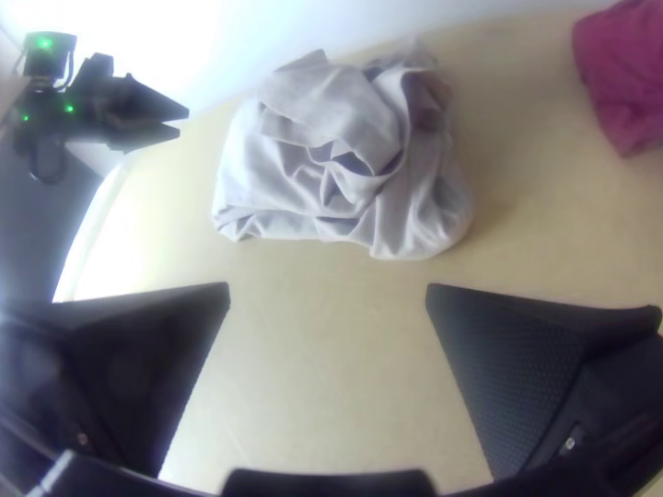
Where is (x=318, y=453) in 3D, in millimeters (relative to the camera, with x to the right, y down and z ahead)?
(-10, 155, 201)

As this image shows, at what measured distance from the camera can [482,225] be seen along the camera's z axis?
216 millimetres

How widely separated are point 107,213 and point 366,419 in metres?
0.825

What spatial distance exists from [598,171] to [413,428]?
232mm

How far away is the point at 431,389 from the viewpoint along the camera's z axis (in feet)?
0.615

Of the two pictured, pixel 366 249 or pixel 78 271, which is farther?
pixel 78 271

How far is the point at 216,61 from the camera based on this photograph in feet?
1.901

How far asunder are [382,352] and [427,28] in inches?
20.03

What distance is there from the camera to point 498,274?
0.196 m

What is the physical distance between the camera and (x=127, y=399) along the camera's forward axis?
55 mm

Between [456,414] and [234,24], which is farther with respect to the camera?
[234,24]

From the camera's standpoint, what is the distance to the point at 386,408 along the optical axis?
19.6 centimetres

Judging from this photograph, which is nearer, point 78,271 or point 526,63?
point 526,63

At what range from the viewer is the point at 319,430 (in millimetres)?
210

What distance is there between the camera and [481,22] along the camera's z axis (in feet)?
1.020

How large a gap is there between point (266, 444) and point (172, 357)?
20.1 centimetres

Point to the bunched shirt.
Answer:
(340, 156)

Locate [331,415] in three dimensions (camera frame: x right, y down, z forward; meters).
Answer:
(0.000, 0.125, 0.212)
